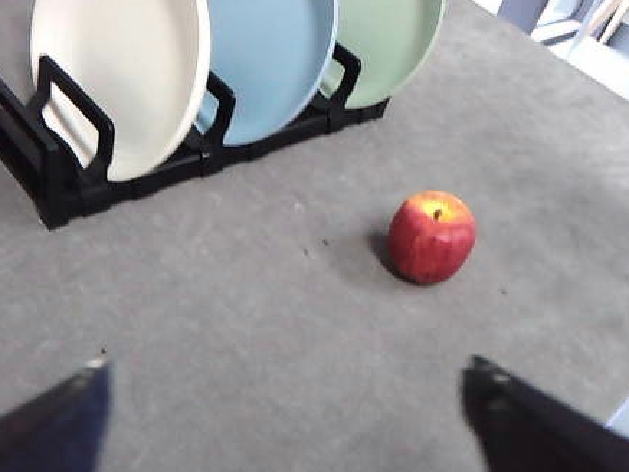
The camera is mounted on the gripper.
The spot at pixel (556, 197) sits 0.725 meters from the camera.
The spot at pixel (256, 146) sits 0.619 meters from the camera.
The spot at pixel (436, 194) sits 0.557 meters from the camera.
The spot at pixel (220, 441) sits 0.409 meters from the camera.
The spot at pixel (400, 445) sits 0.445 meters from the camera.
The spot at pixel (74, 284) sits 0.467 meters from the camera.
